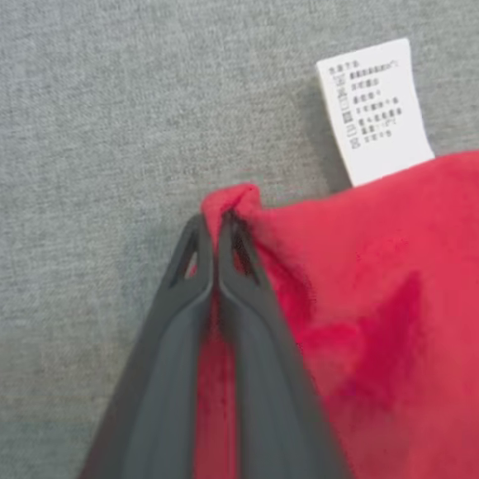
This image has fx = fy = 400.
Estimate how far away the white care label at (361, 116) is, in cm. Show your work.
Actual size ≈ 2.6 cm
Endpoints: (330, 125), (419, 101)
Size in pixels = sqrt((419 - 330)^2 + (125 - 101)^2) = 92 px
Distance = focal length * actual size / size in pixels = 400 * 2.6 / 92 = 11.3 cm
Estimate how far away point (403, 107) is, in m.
0.110
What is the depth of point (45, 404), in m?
0.109
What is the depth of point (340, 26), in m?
0.118
